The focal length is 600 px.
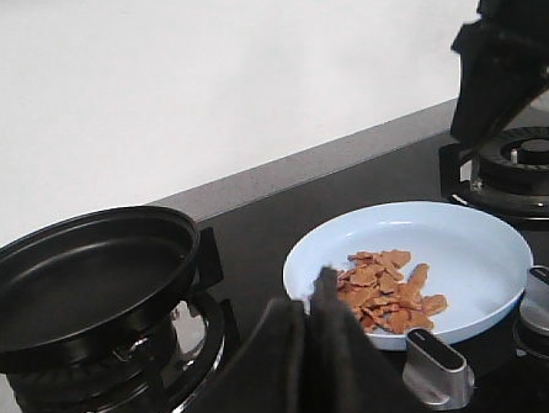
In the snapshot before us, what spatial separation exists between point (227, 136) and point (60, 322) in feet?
1.219

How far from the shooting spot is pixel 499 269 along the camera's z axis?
17.46 inches

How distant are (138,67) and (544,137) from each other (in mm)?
423

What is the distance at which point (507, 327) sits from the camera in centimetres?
39.4

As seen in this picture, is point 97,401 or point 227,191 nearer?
point 97,401

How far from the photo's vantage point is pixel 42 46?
60.3 cm

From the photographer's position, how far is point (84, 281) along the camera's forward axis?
0.438 meters

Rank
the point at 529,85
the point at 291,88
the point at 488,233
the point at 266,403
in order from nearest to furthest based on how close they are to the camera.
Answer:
the point at 266,403 < the point at 529,85 < the point at 488,233 < the point at 291,88

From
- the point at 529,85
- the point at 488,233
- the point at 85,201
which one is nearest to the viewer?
the point at 529,85

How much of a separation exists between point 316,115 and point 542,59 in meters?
0.392

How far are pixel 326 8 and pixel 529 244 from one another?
386mm

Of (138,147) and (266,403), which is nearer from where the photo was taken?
(266,403)

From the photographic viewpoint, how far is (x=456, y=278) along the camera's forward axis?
448 millimetres

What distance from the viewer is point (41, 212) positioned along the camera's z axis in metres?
0.661

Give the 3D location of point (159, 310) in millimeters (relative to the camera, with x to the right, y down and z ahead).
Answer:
(-67, 60, 357)

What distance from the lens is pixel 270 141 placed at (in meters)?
0.749

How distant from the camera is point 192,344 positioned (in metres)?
0.425

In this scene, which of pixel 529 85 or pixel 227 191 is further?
pixel 227 191

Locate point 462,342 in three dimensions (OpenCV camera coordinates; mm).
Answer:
(123, 89, 390)

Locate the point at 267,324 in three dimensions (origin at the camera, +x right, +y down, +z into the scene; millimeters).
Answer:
(-1, 21, 106)

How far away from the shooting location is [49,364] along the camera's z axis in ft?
1.102

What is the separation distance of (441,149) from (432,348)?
0.255 m

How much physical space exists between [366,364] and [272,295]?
39.5 centimetres
